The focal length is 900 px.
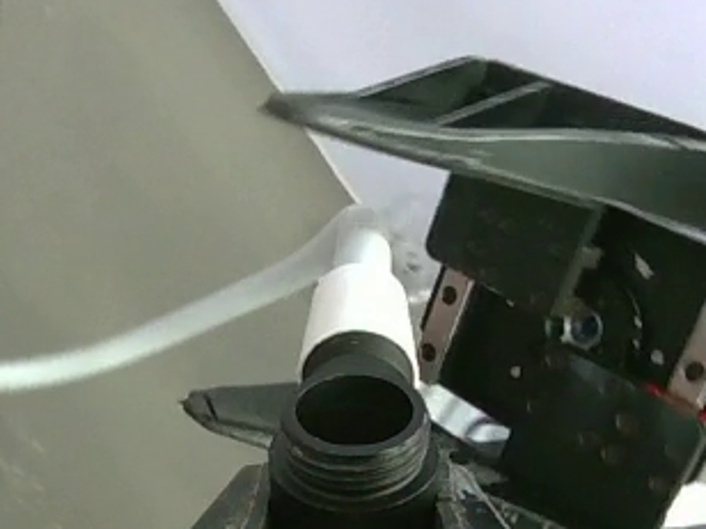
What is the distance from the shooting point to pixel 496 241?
261 mm

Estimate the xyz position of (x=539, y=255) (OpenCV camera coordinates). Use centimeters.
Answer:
(5.2, -0.2, 25.2)

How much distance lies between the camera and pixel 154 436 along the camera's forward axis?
557mm

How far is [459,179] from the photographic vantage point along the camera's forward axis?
0.885ft

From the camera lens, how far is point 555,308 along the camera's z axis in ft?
0.82

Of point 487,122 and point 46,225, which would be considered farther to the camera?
point 46,225

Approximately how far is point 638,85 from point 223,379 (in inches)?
14.93

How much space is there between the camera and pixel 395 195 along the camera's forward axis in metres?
0.81

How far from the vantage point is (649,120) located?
226 mm

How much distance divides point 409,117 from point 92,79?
18.32 inches

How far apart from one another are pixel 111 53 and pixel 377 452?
607 millimetres

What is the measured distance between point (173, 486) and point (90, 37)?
327 millimetres

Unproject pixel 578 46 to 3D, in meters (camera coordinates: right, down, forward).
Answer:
(0.171, -0.163, 0.701)

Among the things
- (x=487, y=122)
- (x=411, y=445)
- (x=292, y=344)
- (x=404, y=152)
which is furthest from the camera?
(x=292, y=344)

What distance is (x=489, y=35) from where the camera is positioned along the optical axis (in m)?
0.73

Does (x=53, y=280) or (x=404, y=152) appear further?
(x=53, y=280)

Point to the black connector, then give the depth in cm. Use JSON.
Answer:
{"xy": [351, 486], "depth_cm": 11.5}

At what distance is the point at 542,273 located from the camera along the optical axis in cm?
25.2
